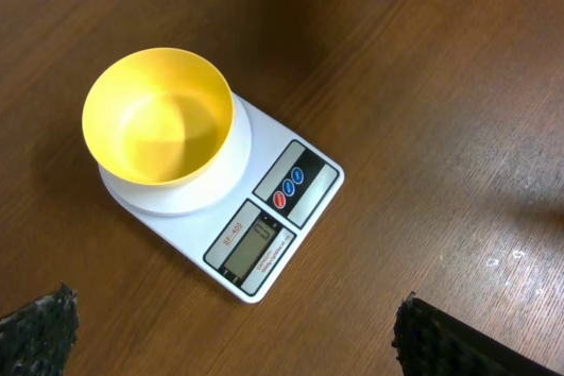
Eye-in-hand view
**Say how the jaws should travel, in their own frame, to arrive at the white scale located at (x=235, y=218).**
Left 0.6 centimeters; down 8.5 centimeters; forward 19.6 centimeters

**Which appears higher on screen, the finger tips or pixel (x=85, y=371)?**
The finger tips

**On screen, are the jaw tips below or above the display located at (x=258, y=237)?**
Below

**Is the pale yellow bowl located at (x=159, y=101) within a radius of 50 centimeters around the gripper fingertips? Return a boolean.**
True

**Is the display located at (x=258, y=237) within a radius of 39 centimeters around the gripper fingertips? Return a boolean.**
True

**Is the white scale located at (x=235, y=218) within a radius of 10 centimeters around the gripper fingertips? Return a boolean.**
False

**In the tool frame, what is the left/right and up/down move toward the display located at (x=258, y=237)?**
Right 1.5 centimeters; down 10.0 centimeters

